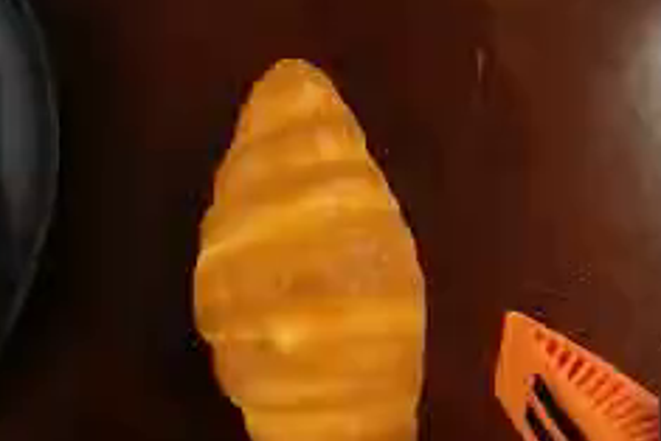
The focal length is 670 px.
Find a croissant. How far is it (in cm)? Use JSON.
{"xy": [310, 290], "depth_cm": 18.3}
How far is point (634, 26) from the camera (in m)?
0.24
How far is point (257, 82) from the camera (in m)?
0.22
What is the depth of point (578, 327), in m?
0.22
